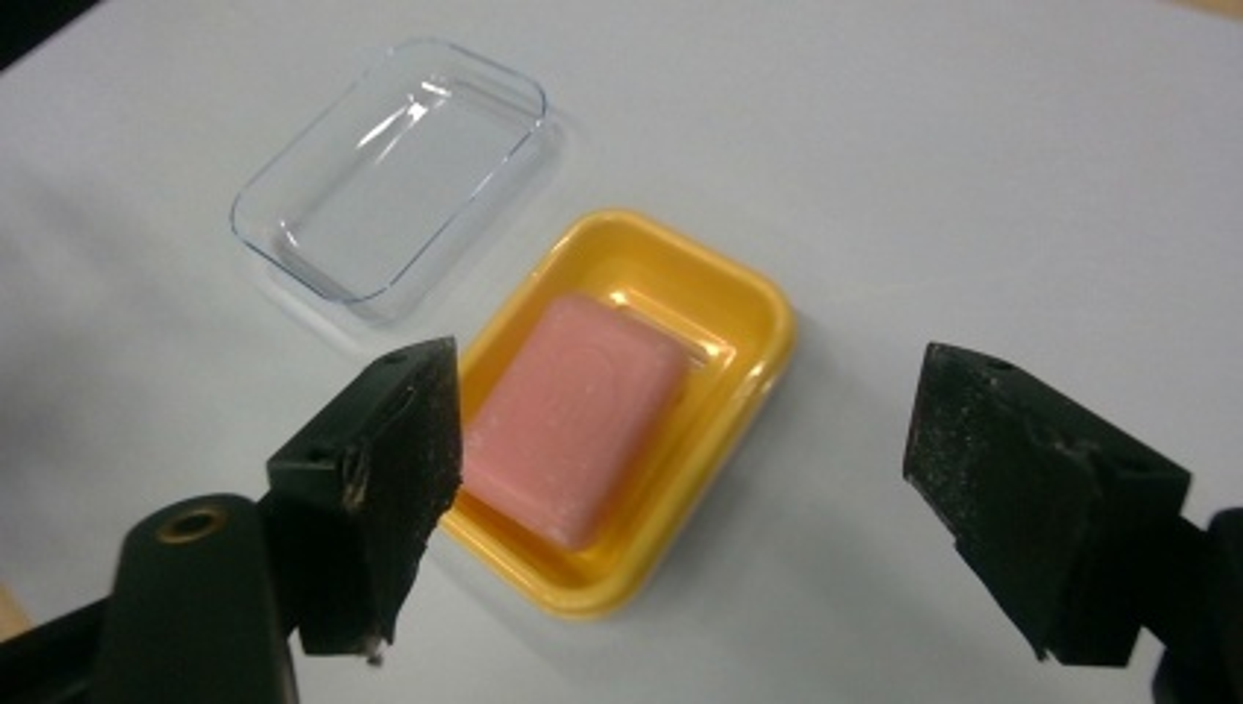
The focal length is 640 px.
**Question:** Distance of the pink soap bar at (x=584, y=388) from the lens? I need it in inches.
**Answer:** 8.1 in

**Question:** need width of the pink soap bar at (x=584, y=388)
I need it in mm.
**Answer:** 50 mm

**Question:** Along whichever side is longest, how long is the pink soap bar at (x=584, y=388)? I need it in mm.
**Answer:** 75 mm

